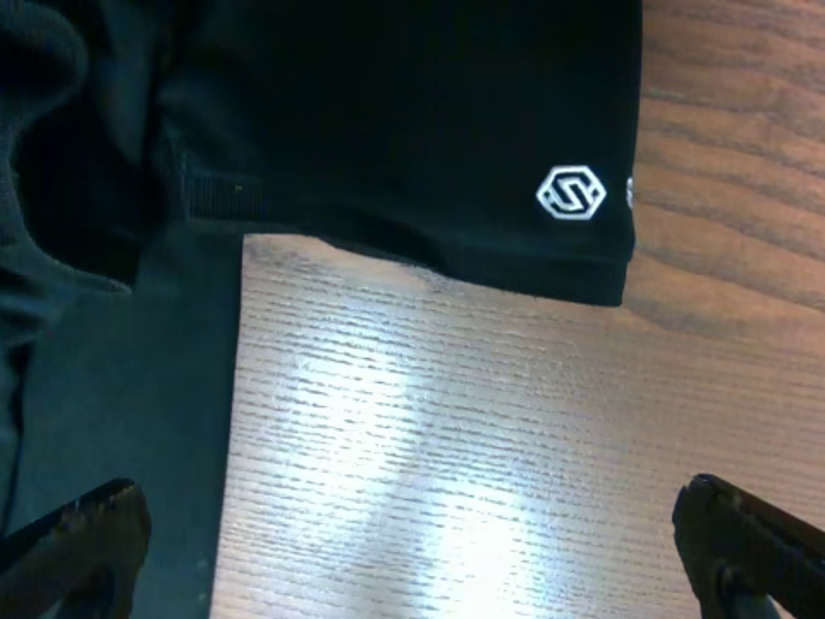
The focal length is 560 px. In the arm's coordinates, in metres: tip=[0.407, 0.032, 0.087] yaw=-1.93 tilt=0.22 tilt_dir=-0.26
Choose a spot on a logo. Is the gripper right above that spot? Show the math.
Logo: at (571, 195)
Going straight down, the gripper lands at: (416, 341)
Offset right in the picture ~ 0.045 m
Offset up in the picture ~ 0.050 m
Picture right, in the arm's axes = (cos(yaw), sin(yaw)) = (cos(-1.93), sin(-1.93)) = (-0.352, -0.936)
Picture up, in the arm's axes = (-sin(yaw), cos(yaw)) = (0.936, -0.352)
Move = offset right * picture right + offset up * picture up = 0.045 * (-0.352, -0.936) + 0.050 * (0.936, -0.352) = (0.031, -0.060) m
Goal = tip + move = (0.407, 0.032) + (0.031, -0.060) = (0.438, -0.028) m
Distance to move = sqrt(0.031**2 + (-0.060)**2) = 0.068 m
Lined up (within 0.02 m)? 0.068 >= 0.02, so no
